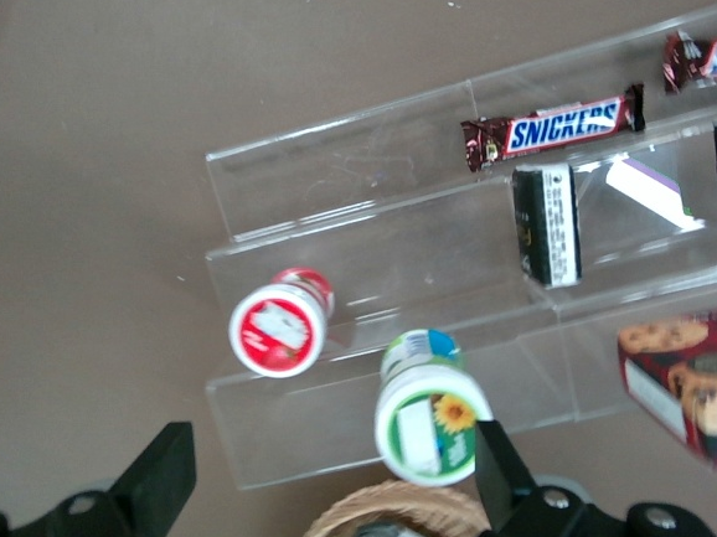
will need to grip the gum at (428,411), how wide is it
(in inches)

2.1 in

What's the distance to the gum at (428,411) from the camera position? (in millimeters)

219 mm

